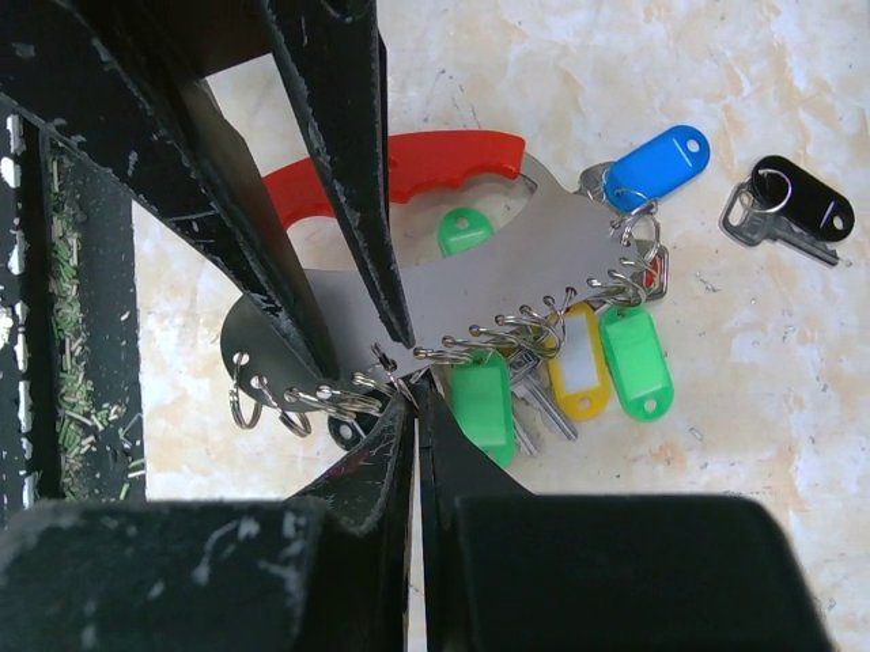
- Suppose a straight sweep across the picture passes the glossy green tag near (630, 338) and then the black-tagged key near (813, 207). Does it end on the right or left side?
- right
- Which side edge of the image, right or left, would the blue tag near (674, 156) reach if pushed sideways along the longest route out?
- left
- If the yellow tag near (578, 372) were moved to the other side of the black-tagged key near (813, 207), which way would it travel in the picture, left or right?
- right
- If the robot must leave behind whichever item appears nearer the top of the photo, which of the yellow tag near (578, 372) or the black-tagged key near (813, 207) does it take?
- the yellow tag
